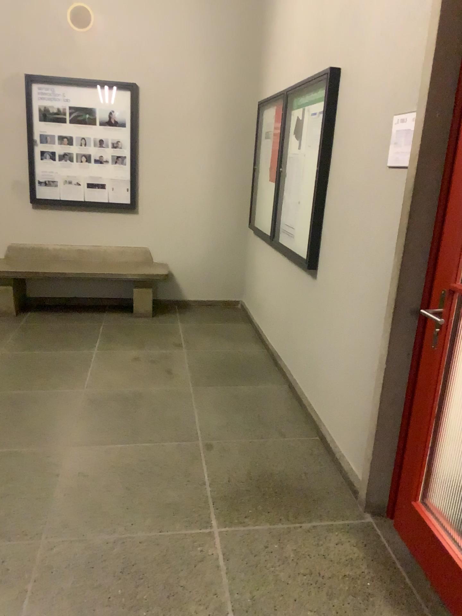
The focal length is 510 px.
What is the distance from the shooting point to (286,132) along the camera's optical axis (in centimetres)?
381

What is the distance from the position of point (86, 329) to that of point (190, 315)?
3.32 ft

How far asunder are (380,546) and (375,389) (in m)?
0.63

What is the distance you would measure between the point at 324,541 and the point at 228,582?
1.48 feet

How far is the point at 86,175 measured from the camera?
4809 millimetres

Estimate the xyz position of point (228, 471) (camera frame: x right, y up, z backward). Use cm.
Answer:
(-1, -84, -251)

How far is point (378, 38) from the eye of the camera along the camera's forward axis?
90.1 inches

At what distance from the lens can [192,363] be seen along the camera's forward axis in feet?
12.4

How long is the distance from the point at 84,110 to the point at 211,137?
121 centimetres

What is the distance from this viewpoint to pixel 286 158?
3805 millimetres

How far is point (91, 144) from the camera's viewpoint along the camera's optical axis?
476 centimetres

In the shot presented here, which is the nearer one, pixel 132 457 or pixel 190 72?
pixel 132 457

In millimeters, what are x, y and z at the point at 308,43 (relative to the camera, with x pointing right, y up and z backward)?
(510, 1688, -3328)

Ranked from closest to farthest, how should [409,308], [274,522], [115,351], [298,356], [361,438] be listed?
[409,308]
[274,522]
[361,438]
[298,356]
[115,351]

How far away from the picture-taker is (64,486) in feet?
7.64

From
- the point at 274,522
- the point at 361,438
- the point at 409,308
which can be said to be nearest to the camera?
the point at 409,308

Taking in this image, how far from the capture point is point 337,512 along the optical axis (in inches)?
88.9

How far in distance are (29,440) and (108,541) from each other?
91 cm

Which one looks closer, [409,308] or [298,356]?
[409,308]

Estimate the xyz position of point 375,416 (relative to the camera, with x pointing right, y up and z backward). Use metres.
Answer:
(0.62, -0.49, -2.16)

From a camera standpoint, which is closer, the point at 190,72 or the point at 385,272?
the point at 385,272

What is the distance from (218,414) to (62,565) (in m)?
1.35

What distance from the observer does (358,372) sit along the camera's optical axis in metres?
2.47
